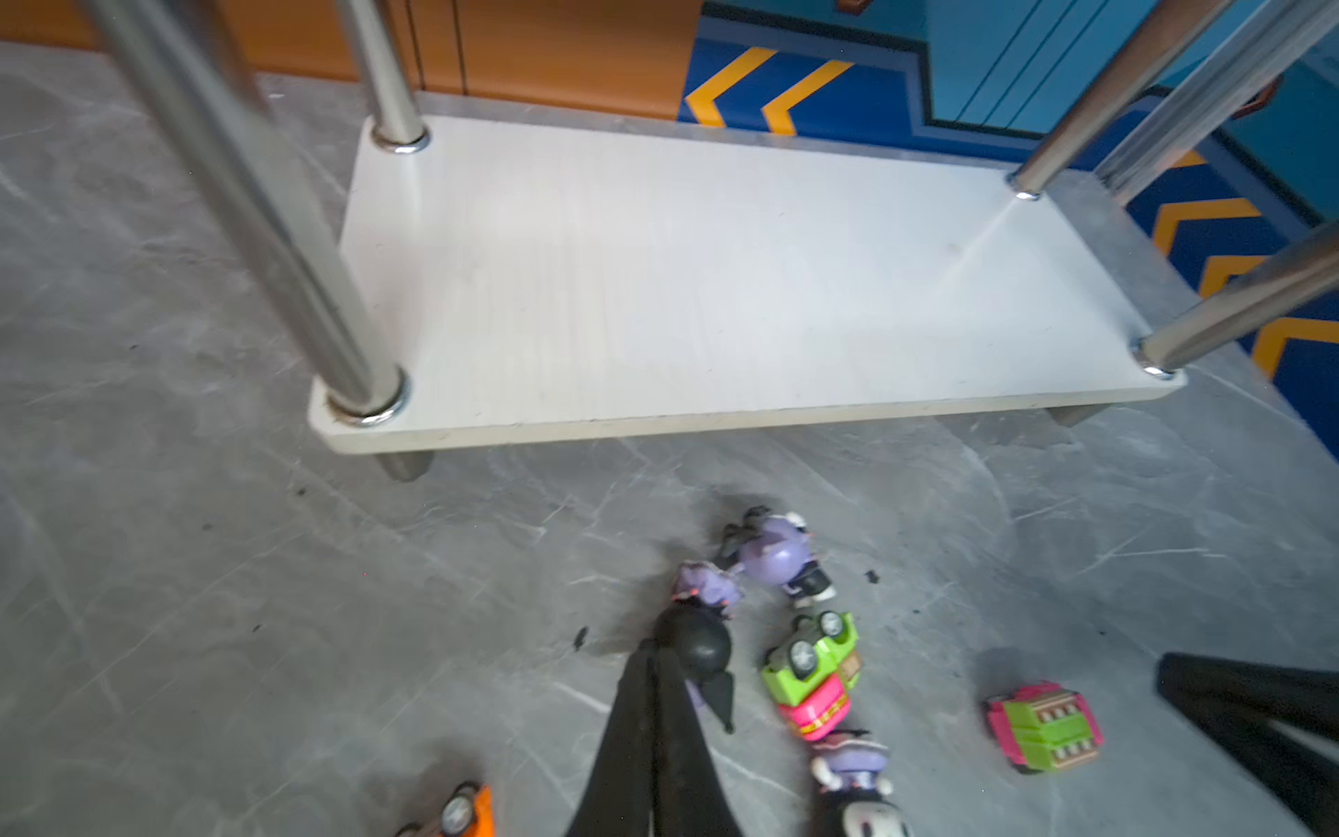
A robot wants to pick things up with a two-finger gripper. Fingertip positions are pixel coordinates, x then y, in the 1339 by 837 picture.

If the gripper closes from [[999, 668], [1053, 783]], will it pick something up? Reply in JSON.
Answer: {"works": true}

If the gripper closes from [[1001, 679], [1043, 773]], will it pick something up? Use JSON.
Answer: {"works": true}

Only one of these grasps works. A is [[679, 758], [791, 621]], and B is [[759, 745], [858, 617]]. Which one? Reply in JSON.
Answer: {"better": "B", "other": "finger_hits_object"}

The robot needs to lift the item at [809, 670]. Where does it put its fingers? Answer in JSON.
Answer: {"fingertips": [[739, 658], [869, 677]]}

